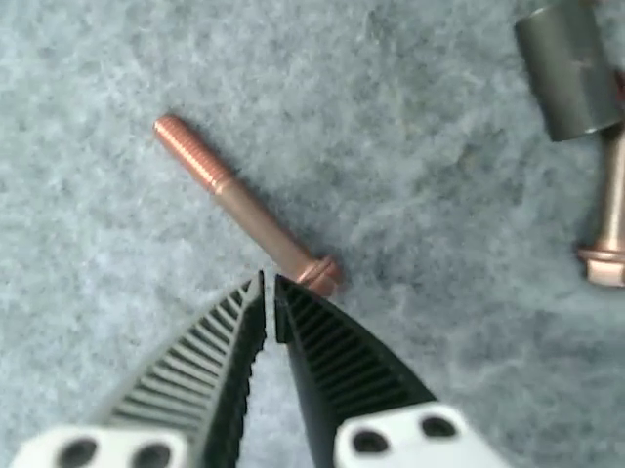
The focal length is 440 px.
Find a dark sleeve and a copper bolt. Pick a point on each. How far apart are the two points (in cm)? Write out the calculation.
Dark sleeve: at (571, 68), depth ≈ 12.4 cm
Copper bolt: at (244, 205), depth ≈ 15.1 cm
Offset across the image ≈ 10.3 cm
Depth offset = 15.1 − 12.4 = 2.7 cm
Distance = √(offset across the image² + depth offset²) = √(10.3² + 2.7²) = 10.6 cm
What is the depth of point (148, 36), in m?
0.164
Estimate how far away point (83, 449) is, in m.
0.071
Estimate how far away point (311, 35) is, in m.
0.151
